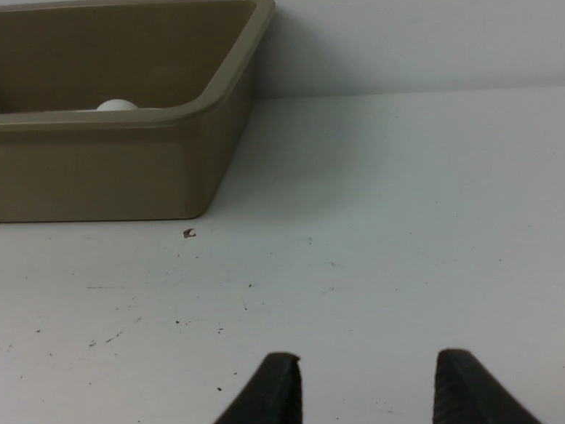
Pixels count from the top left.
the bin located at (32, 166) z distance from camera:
43 cm
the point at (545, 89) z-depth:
55 cm
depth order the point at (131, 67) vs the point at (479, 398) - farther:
The point at (131, 67)
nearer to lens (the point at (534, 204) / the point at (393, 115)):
The point at (534, 204)
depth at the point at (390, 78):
58 cm
